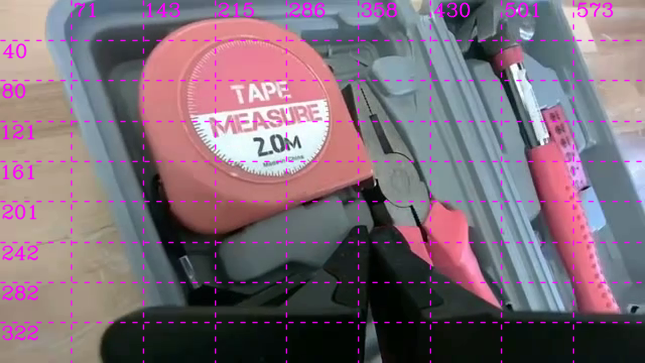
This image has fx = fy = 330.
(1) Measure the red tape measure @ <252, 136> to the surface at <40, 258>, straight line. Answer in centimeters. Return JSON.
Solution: {"estimate_cm": 6.0}
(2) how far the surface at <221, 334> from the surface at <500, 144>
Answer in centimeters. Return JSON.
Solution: {"estimate_cm": 13.4}
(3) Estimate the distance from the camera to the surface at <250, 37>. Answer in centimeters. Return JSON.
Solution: {"estimate_cm": 8.8}
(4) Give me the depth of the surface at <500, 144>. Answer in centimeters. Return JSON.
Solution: {"estimate_cm": 13.4}
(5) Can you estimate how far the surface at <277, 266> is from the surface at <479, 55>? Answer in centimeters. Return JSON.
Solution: {"estimate_cm": 13.0}
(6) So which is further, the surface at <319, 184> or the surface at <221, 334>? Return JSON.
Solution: {"estimate": "surface at <319, 184>"}
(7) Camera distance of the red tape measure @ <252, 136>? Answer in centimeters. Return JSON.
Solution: {"estimate_cm": 8.1}
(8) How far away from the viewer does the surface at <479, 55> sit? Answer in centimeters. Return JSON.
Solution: {"estimate_cm": 14.6}
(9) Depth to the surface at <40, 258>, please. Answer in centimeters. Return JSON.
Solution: {"estimate_cm": 8.0}
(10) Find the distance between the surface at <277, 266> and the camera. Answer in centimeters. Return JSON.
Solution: {"estimate_cm": 8.6}
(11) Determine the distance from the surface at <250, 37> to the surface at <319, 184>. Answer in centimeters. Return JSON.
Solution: {"estimate_cm": 4.4}
